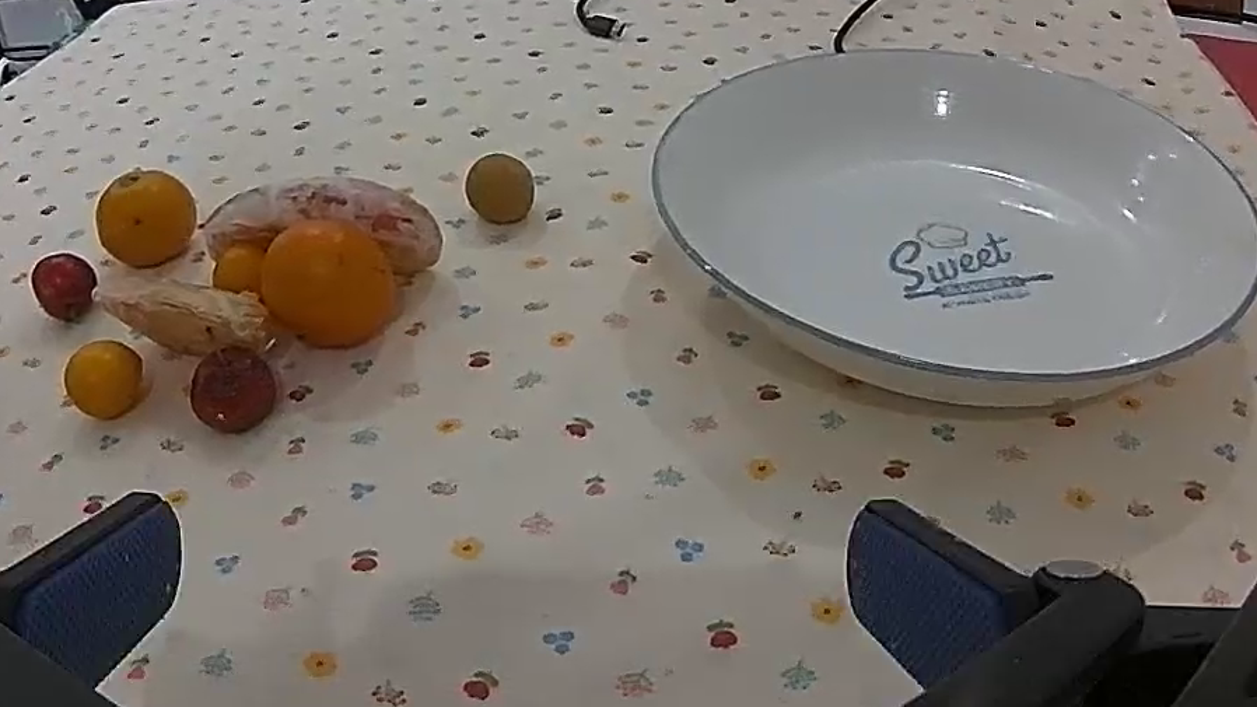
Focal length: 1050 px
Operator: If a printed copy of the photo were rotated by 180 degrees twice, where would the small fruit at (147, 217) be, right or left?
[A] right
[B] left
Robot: B
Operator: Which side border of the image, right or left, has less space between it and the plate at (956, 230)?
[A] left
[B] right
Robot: B
